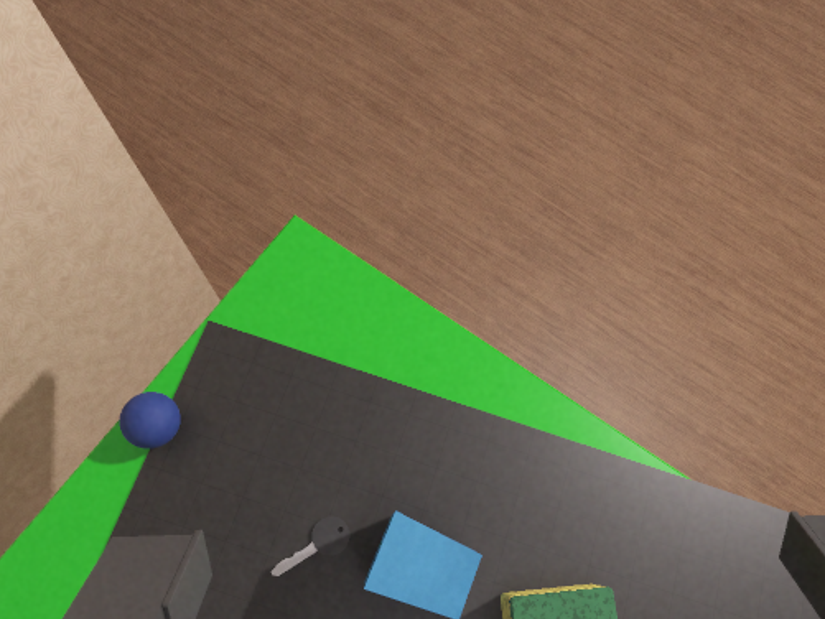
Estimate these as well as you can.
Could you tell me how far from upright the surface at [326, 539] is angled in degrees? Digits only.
90
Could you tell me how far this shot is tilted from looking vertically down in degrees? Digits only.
20
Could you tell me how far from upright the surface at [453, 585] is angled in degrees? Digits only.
39
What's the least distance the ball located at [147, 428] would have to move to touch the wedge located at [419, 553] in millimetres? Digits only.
163
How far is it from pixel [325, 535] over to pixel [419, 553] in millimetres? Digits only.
84
